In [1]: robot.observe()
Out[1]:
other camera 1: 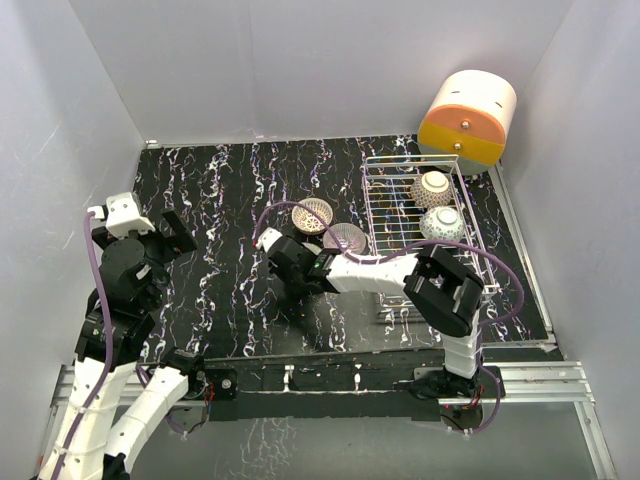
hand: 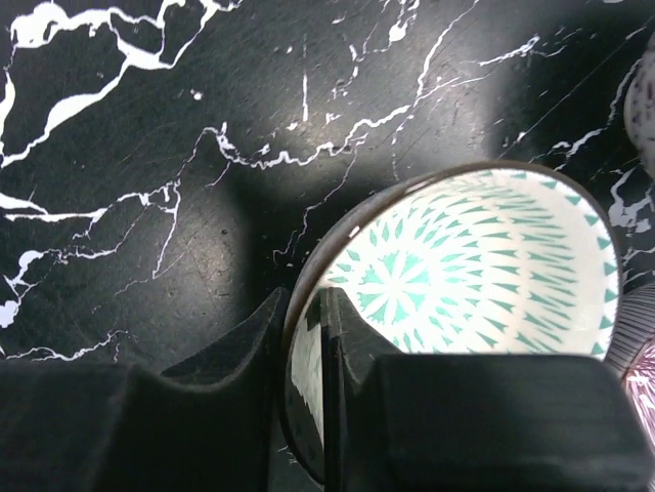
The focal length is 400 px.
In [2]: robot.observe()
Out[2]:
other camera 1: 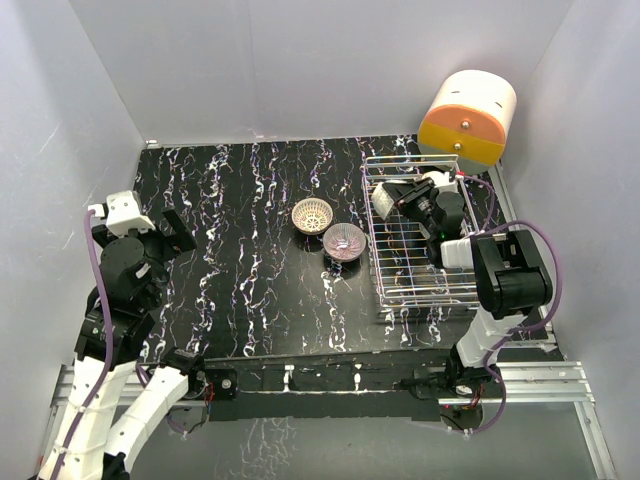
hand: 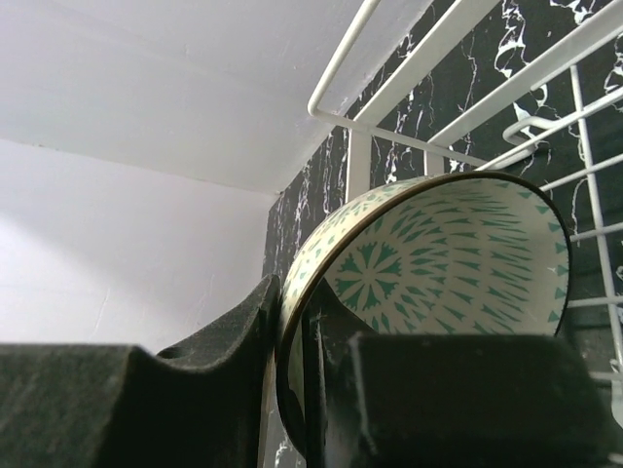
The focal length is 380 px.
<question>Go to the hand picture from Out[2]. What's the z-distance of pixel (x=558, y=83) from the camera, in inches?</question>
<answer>~8.8 inches</answer>
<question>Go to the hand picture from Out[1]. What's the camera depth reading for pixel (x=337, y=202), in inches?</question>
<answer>~6.6 inches</answer>
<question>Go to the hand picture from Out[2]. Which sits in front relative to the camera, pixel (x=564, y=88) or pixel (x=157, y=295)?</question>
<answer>pixel (x=564, y=88)</answer>
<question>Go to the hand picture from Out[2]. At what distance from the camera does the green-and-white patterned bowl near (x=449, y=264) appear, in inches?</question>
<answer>~7.1 inches</answer>
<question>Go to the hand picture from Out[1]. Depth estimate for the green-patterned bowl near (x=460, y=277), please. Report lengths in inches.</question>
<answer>~6.7 inches</answer>
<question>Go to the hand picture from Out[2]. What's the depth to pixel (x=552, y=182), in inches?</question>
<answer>~8.4 inches</answer>
